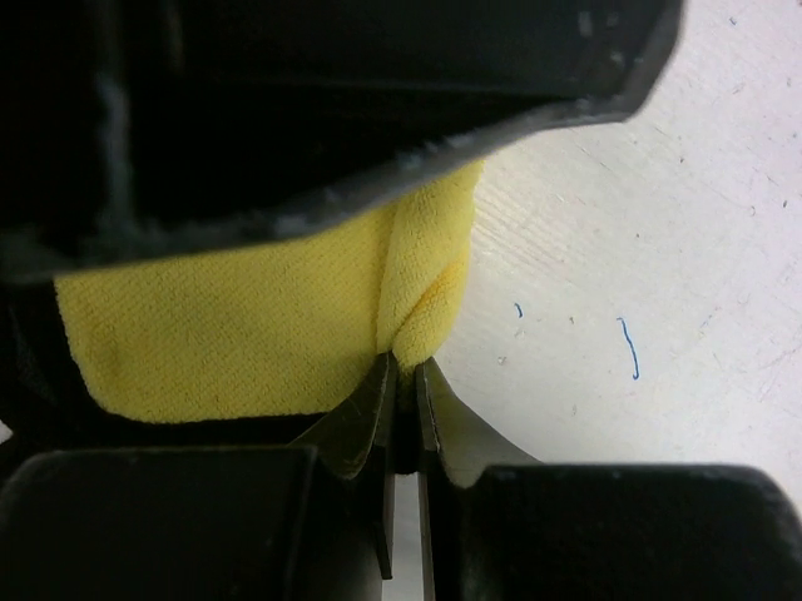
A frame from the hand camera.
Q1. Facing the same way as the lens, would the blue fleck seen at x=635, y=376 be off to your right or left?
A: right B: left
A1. A

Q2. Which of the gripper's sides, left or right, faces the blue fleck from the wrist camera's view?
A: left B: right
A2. B

